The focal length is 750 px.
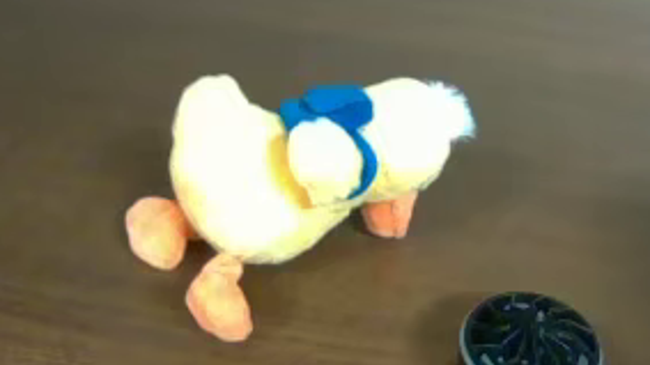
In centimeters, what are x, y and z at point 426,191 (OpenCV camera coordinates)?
(5.0, 0.5, 36.6)

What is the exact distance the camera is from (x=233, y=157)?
284 millimetres

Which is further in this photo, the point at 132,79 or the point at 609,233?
the point at 132,79

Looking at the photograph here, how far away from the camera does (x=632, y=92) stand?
44.5 cm

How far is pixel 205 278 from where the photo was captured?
0.953 feet

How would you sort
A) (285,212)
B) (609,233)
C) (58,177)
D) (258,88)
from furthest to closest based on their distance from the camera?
(258,88) → (58,177) → (609,233) → (285,212)

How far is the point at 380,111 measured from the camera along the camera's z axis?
0.967 ft

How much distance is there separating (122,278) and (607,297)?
20.7cm

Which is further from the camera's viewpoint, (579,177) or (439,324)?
(579,177)

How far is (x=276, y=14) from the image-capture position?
1.675ft

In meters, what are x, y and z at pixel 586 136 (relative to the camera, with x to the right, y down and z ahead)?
(0.146, -0.026, 0.407)

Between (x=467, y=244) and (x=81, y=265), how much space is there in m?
0.168

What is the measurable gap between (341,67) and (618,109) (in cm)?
16.7

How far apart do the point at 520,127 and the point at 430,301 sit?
14.6cm

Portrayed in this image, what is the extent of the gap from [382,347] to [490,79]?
223 millimetres

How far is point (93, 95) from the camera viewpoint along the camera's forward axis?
1.405 feet

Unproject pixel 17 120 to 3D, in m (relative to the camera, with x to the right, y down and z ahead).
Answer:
(-0.159, -0.031, 0.406)

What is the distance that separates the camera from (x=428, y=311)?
30.5 centimetres

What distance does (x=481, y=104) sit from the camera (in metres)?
0.430

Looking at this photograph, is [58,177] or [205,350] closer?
[205,350]

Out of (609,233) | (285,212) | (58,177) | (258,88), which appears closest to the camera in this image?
(285,212)

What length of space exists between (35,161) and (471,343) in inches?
9.27

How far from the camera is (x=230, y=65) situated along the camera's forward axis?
0.457 metres
